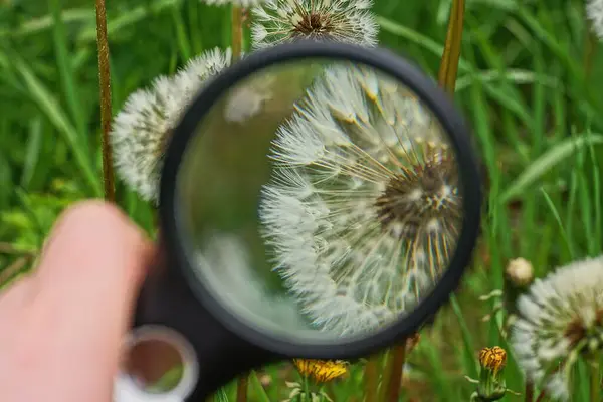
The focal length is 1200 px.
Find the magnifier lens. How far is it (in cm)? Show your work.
Pixel: (319, 200)
Edge pixels: (182, 238), (455, 164)
Size in the image = √((455 − 182)² + (238 − 164)²) = 283 px
Actual size ≈ 6.0 cm
Depth = focal length × actual size / size in the image = 1200 × 6.0 / 283 = 25.4 cm
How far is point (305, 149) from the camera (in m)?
0.260
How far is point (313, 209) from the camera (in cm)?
26.3
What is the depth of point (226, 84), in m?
0.216
